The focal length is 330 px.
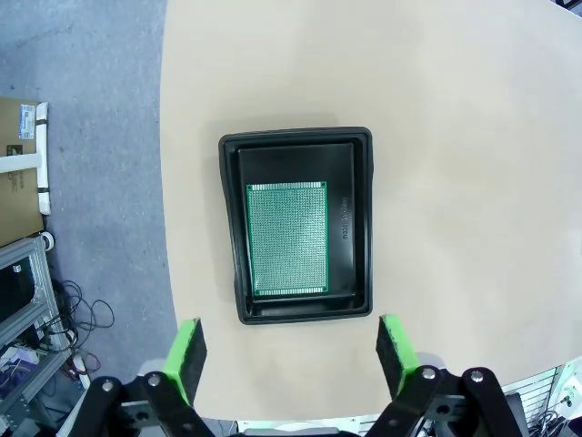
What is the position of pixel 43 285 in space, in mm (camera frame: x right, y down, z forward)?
(-1072, 270, 1102)

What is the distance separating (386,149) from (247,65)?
16.3 cm

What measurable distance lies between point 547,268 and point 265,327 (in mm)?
398

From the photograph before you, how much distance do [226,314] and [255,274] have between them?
6.1 centimetres

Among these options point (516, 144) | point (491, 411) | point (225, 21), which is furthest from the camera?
point (516, 144)

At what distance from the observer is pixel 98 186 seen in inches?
45.64

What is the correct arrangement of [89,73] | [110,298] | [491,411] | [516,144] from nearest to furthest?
[491,411]
[516,144]
[89,73]
[110,298]

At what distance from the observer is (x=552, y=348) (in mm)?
398

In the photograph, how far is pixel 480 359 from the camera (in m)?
0.39

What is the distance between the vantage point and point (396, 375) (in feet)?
0.34

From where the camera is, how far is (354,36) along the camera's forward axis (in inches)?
11.47

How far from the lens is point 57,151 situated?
1.12 m

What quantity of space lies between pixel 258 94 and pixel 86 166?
116.4 centimetres

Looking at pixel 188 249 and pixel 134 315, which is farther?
pixel 134 315

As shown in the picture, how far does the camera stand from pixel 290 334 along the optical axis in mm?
361

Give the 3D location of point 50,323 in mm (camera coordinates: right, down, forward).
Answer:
(-1075, 449, 1124)

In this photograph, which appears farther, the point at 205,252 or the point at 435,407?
the point at 205,252

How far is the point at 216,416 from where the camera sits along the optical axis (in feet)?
1.27

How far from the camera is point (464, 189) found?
33.2 centimetres

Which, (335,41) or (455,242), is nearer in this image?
(335,41)

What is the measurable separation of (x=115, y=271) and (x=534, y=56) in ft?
4.87

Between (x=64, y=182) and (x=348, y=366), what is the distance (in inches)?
52.83

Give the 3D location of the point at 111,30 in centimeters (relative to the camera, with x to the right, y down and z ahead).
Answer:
(-72.7, -77.2, 101.3)
